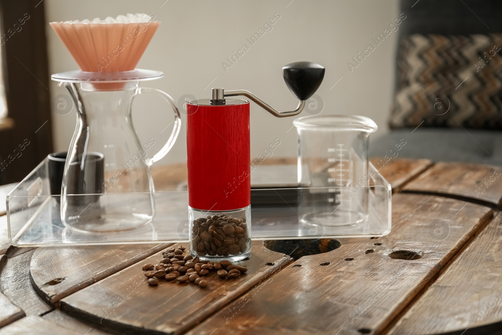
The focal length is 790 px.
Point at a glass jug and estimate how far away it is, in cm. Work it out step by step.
Location: (108, 154)
Edges: (107, 231), (111, 74)
Size in pixels = sqrt((111 - 107)**2 + (231 - 74)**2) = 157 px
Actual size ~ 15.3 cm
Depth = focal length * actual size / size in pixels = 790 * 15.3 / 157 = 77.0 cm
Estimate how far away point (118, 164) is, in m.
0.771
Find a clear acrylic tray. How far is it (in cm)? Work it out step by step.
Location: (174, 213)
Edges: (9, 219), (388, 210)
Size in pixels = sqrt((388 - 9)**2 + (219 - 210)**2) = 379 px
Actual size ~ 38.4 cm
Depth = focal length * actual size / size in pixels = 790 * 38.4 / 379 = 80.0 cm
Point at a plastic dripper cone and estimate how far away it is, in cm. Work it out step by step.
Location: (105, 44)
Edges: (63, 42), (147, 45)
Size in pixels = sqrt((147 - 63)**2 + (45 - 42)**2) = 84 px
Actual size ~ 7.9 cm
Depth = focal length * actual size / size in pixels = 790 * 7.9 / 84 = 74.3 cm
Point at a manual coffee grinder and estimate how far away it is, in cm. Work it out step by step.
Location: (230, 164)
Edges: (194, 256), (290, 63)
Size in pixels = sqrt((290 - 194)**2 + (256 - 63)**2) = 216 px
Actual size ~ 18.7 cm
Depth = focal length * actual size / size in pixels = 790 * 18.7 / 216 = 68.4 cm
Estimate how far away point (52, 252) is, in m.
0.729
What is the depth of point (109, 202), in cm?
77.3
